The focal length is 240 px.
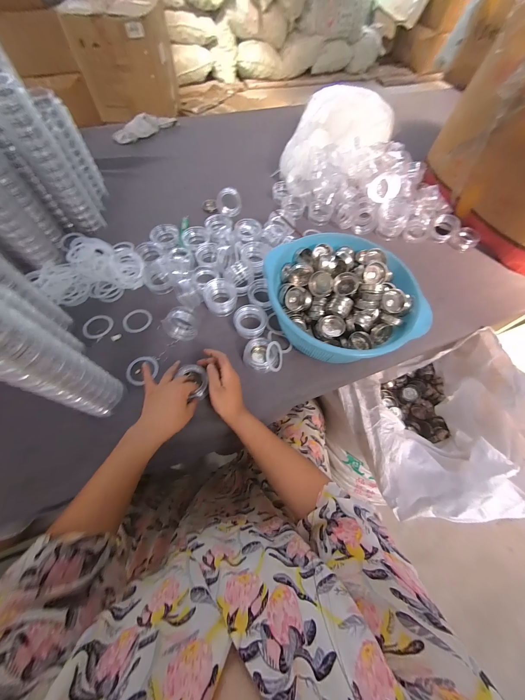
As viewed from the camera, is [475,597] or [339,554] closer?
[339,554]

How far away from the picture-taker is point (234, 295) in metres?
0.53

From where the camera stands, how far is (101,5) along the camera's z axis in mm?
1343

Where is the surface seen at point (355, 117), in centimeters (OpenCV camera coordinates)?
(27.8, -69.6, 72.9)

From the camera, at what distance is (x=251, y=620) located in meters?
0.21

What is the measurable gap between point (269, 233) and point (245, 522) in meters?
0.60

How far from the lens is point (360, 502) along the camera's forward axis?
0.34 m

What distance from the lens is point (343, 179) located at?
69.8cm

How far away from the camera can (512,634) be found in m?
0.83

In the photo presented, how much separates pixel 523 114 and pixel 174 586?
1011 mm

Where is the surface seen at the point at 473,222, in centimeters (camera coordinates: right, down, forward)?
(58.3, -35.2, 67.4)

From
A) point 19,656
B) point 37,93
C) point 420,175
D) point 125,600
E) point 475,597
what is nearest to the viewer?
point 19,656

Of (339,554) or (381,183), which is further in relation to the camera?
(381,183)

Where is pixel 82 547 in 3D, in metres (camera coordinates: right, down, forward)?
(-0.196, 0.215, 0.266)

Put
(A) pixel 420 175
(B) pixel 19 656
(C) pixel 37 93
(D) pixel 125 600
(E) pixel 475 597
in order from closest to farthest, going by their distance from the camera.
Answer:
1. (B) pixel 19 656
2. (D) pixel 125 600
3. (C) pixel 37 93
4. (A) pixel 420 175
5. (E) pixel 475 597

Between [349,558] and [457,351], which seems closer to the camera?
[349,558]

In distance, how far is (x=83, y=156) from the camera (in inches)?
25.39

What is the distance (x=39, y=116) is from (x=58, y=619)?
0.80m

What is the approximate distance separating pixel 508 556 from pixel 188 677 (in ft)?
4.45

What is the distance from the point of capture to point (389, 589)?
21.6 centimetres

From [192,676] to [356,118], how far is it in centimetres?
113.3

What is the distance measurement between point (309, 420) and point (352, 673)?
0.45 metres

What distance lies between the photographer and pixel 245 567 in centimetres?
27.0
